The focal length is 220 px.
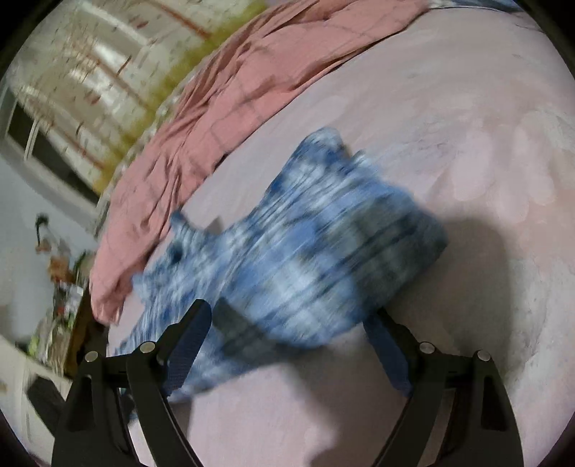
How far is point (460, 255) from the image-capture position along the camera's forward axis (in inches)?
3.56

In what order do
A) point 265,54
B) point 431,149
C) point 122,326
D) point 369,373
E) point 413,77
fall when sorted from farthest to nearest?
point 122,326
point 265,54
point 413,77
point 431,149
point 369,373

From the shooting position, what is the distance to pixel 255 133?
0.451 meters

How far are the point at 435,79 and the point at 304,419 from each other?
340 millimetres

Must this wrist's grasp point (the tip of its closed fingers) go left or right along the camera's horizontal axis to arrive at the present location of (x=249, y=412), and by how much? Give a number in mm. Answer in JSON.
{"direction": "left", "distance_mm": 29}

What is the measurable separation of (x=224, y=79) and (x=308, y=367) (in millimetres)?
771

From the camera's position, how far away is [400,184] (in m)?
0.141

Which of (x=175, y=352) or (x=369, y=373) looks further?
(x=369, y=373)

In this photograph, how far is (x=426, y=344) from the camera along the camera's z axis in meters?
0.067

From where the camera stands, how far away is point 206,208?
423mm

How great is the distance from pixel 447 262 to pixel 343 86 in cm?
34.6

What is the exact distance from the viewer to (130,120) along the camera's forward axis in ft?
2.797

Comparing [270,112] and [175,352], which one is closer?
[175,352]

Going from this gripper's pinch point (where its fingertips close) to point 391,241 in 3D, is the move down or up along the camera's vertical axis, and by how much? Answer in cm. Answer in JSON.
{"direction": "up", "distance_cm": 3.7}

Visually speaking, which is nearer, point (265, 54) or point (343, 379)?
point (343, 379)

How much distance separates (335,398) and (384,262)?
0.077 meters

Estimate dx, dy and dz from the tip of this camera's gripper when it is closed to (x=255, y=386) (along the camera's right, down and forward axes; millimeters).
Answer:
(-24, 68, 7)

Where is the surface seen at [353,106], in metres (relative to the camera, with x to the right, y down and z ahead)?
(0.088, -0.182, 0.247)

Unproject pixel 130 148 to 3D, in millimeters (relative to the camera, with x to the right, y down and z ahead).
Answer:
(-838, -502, 885)

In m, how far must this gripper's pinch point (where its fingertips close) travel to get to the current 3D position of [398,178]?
0.118

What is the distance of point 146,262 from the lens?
2.071 ft

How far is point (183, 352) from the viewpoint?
0.258 feet

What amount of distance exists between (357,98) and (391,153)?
0.155 metres

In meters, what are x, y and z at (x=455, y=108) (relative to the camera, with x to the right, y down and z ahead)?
(0.148, -0.118, 0.125)

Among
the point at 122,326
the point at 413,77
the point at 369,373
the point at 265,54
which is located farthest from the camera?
the point at 122,326

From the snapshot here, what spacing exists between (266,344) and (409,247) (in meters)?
0.092

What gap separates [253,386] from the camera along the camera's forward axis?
137mm
